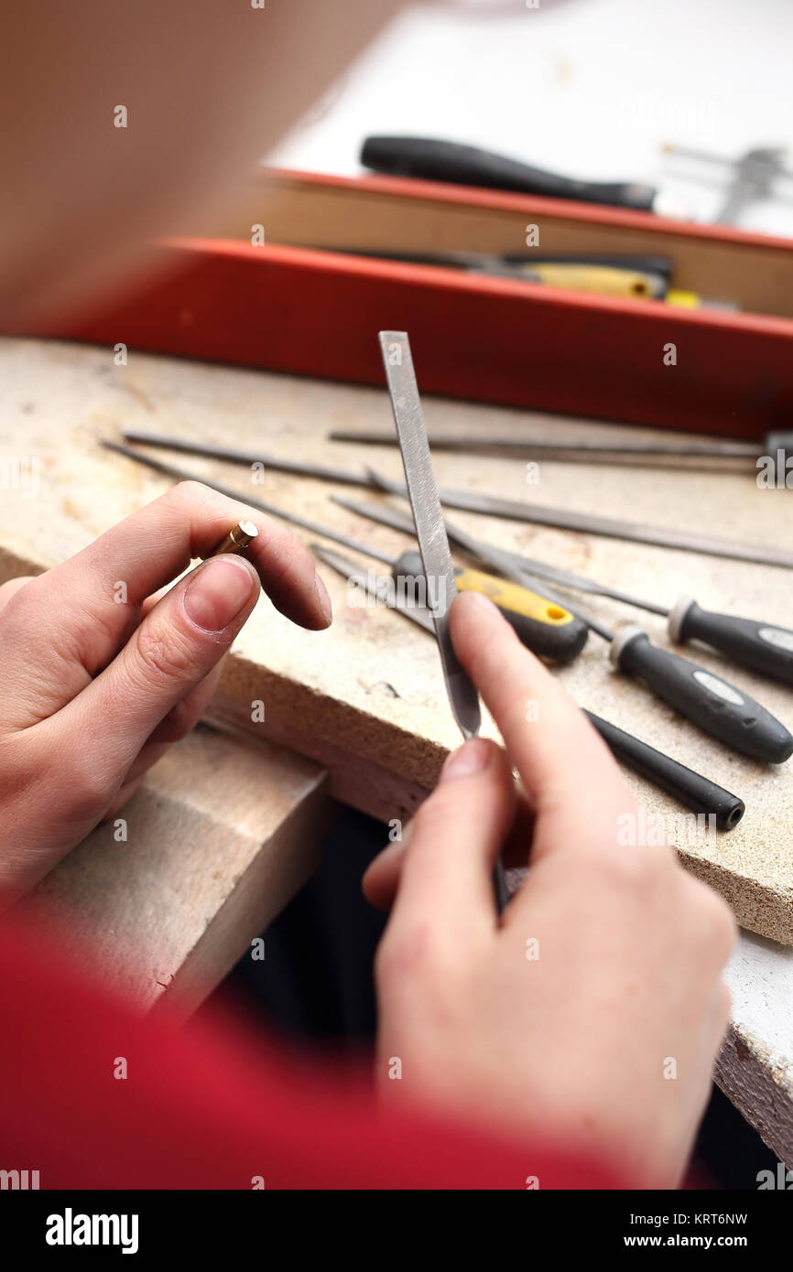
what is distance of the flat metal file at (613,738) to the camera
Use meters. Around 0.393 m
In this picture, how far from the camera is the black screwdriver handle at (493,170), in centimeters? Around 61.4 cm
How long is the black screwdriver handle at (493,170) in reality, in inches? Around 6.2 in
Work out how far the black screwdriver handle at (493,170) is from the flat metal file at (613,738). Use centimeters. Around 35.8 cm
